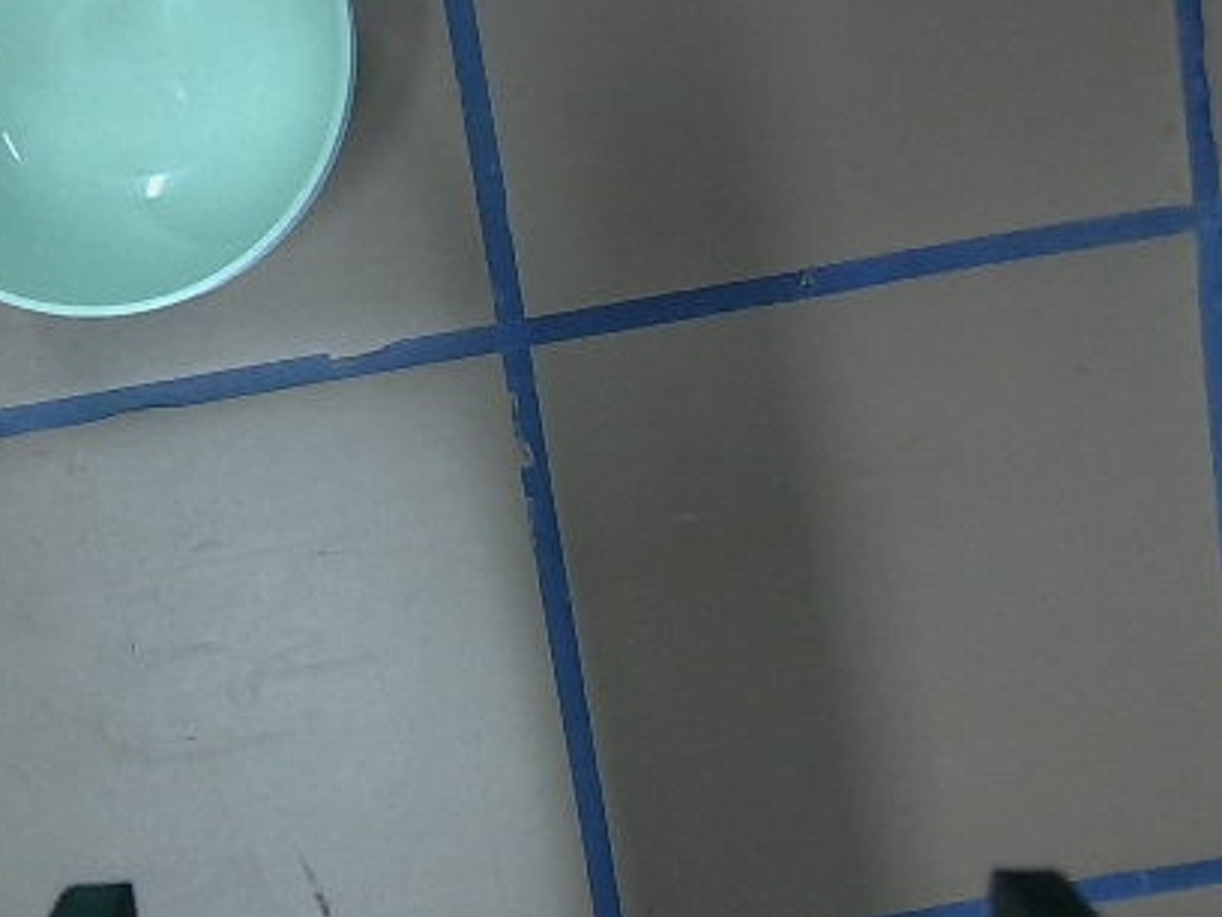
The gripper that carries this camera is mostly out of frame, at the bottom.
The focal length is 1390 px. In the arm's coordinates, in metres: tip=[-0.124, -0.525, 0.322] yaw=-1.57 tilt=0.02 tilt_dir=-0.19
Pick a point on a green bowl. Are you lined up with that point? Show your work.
Green bowl: at (82, 43)
Spot straight below the gripper: (484, 488)
Gap right in the image ≈ -0.130 m
Gap up in the image ≈ 0.152 m
Image right, in the arm's axes = (cos(yaw), sin(yaw)) = (cos(-1.57), sin(-1.57)) = (0.001, -1.000)
Image up, in the arm's axes = (-sin(yaw), cos(yaw)) = (1.000, 0.001)
Move = gap right * image right + gap up * image up = -0.130 * (0.001, -1.000) + 0.152 * (1.000, 0.001) = (0.152, 0.130) m
Target = tip + move = (-0.124, -0.525) + (0.152, 0.130) = (0.028, -0.395) m
Distance to move = sqrt(0.152^2 + 0.130^2) = 0.200 m
Lined up (within 0.02 m)? 0.200 >= 0.02, so no
